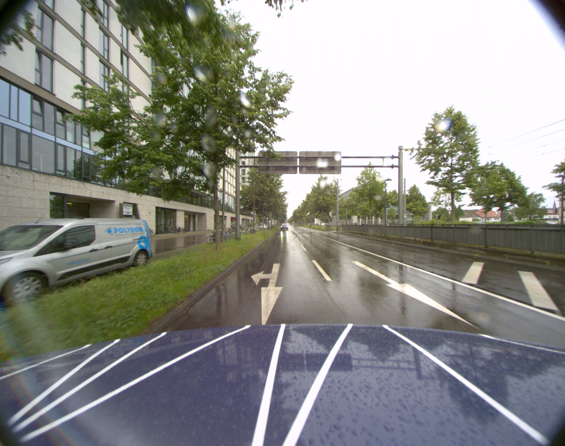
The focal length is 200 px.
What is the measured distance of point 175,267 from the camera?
6.09 meters

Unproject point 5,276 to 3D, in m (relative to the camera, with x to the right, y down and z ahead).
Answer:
(-5.17, 0.96, 3.69)

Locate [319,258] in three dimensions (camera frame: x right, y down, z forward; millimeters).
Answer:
(1723, 1576, 9434)

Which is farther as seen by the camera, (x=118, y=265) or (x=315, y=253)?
(x=315, y=253)

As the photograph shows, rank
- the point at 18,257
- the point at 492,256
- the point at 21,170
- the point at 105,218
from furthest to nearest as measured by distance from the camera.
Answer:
1. the point at 105,218
2. the point at 21,170
3. the point at 492,256
4. the point at 18,257

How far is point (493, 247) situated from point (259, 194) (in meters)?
27.0

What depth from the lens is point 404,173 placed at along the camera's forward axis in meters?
14.7

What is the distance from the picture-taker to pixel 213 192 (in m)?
9.64

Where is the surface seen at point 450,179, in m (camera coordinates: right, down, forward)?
(8.61, -2.37, 10.21)

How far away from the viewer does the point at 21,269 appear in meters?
3.93

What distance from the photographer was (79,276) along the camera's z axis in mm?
4965

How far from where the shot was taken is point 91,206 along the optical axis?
1902 cm

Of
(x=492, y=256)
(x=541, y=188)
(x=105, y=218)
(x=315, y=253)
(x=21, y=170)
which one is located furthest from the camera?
(x=541, y=188)

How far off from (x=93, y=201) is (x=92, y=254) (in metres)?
19.2

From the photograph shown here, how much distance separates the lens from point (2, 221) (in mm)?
11434

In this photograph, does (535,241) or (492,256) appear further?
(492,256)

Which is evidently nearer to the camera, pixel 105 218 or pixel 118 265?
pixel 118 265

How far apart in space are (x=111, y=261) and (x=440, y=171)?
1530cm

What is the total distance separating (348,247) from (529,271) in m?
7.78

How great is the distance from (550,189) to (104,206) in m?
47.5

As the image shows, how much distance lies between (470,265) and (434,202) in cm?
3945

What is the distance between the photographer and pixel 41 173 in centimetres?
1344

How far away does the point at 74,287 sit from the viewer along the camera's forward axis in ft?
15.9
